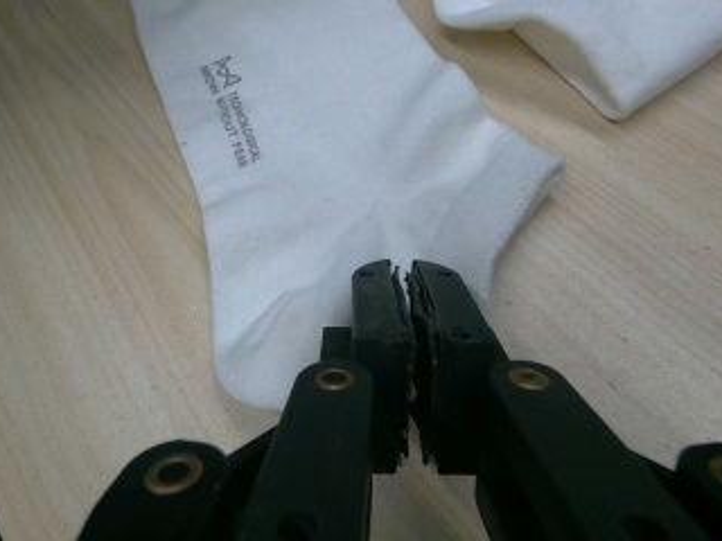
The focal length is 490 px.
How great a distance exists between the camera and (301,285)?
0.105 meters

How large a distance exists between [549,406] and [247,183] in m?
0.091

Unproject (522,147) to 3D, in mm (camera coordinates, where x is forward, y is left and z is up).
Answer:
(124, -41, 31)

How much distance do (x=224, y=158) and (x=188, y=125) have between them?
1.9cm

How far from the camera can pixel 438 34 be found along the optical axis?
151mm

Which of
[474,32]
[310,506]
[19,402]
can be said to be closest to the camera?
[310,506]

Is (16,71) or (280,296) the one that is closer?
(280,296)

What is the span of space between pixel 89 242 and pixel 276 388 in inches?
3.12

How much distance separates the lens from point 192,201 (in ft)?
0.452

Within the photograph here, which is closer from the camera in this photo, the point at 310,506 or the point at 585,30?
the point at 310,506

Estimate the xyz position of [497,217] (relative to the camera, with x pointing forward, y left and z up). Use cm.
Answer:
(10.3, -2.9, 1.1)

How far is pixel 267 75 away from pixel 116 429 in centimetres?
10.9

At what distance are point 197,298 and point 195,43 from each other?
9.1 cm

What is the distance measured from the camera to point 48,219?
142 millimetres

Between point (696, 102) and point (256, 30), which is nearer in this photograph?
point (696, 102)

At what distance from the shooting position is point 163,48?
6.40 inches

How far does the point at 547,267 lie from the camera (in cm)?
11.8

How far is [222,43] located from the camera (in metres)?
0.160

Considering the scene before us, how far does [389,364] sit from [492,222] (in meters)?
0.044

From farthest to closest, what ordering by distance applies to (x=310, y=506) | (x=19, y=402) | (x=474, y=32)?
(x=474, y=32)
(x=19, y=402)
(x=310, y=506)

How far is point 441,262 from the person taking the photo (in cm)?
10.2

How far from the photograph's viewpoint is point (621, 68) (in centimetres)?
12.7

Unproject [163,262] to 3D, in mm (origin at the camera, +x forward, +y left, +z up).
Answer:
(131, 53, 2)
